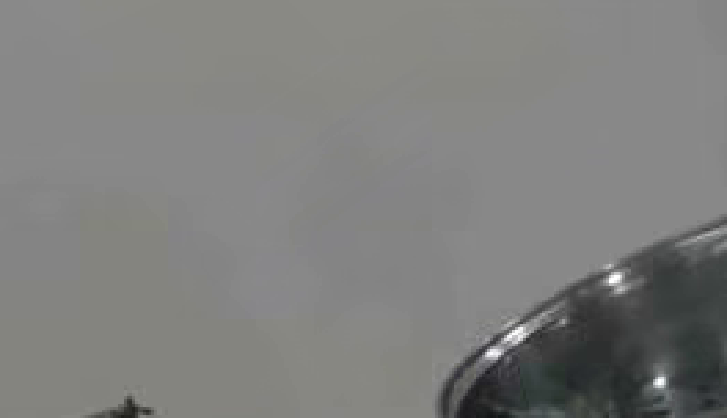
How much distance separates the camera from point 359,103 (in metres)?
0.70

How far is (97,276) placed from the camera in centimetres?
64.0

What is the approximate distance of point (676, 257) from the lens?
534 millimetres

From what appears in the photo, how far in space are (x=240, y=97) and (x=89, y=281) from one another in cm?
17.6

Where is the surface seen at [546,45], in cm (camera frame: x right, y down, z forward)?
(14.4, -13.1, 74.6)

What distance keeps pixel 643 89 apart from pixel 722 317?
0.936 ft

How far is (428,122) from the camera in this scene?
0.71 meters

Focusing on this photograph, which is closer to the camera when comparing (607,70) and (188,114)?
(188,114)

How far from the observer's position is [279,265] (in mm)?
675

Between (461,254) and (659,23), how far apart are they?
0.848 ft

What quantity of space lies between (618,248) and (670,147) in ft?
0.32

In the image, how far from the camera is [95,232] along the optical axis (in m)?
0.64

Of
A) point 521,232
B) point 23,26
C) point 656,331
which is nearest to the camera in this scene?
point 656,331

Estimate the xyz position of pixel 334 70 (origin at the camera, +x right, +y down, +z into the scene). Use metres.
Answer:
(-0.024, -0.106, 0.695)

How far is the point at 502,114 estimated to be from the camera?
2.401 ft

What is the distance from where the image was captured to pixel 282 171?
2.230 ft

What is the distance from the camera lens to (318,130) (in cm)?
68.9

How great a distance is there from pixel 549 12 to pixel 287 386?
1.190 feet

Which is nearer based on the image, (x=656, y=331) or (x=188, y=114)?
(x=656, y=331)

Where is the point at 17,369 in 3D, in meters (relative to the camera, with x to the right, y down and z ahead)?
(-0.247, 0.115, 0.624)

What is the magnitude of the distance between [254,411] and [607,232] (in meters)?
0.32

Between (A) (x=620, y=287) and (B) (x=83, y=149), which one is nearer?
(A) (x=620, y=287)

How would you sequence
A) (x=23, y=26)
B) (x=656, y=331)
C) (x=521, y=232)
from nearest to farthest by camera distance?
(x=656, y=331)
(x=23, y=26)
(x=521, y=232)
